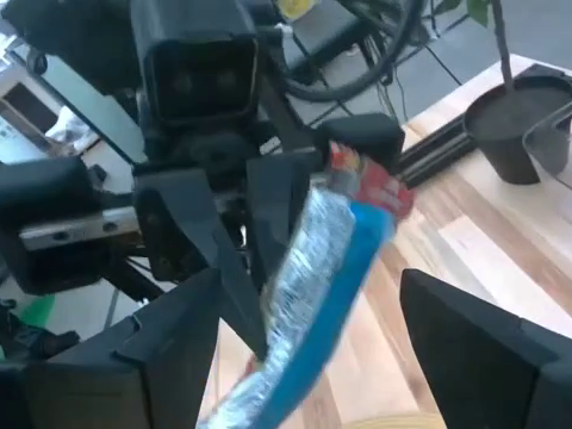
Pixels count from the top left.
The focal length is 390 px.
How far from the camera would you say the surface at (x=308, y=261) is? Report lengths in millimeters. 105mm
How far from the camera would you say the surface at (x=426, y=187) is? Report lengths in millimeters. 621mm
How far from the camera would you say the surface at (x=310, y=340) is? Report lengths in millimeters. 109mm
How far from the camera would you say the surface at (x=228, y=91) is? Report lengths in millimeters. 175mm
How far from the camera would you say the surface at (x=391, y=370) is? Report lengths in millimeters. 448mm
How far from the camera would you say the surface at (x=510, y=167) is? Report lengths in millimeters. 500mm
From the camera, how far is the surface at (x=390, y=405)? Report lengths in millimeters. 421mm
